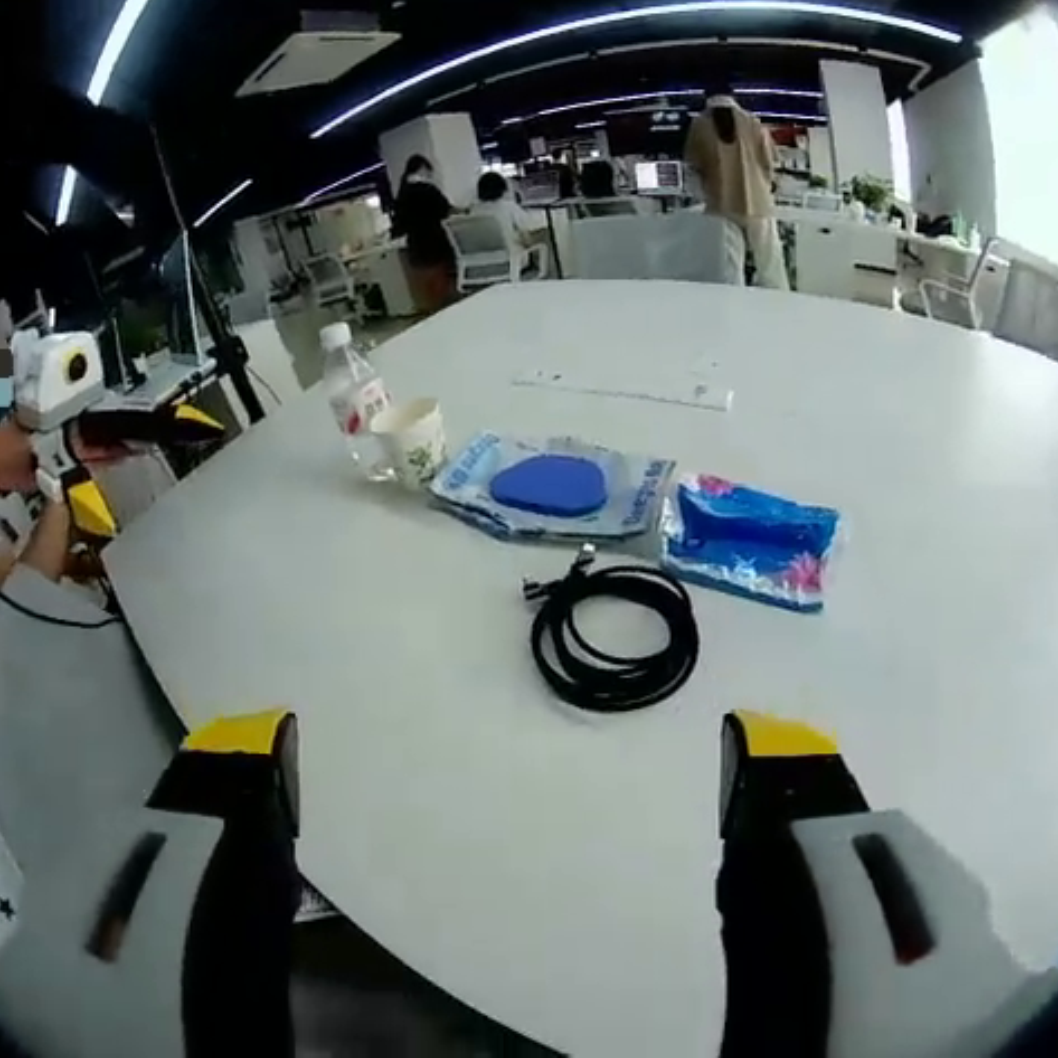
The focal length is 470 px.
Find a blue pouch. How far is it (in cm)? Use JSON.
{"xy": [745, 542], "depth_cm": 31.7}
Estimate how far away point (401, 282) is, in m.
4.223
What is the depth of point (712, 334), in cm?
67.4
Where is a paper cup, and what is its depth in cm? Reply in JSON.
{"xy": [408, 430], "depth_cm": 42.8}
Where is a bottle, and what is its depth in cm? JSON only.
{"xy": [356, 392], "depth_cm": 44.5}
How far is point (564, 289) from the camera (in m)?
1.054
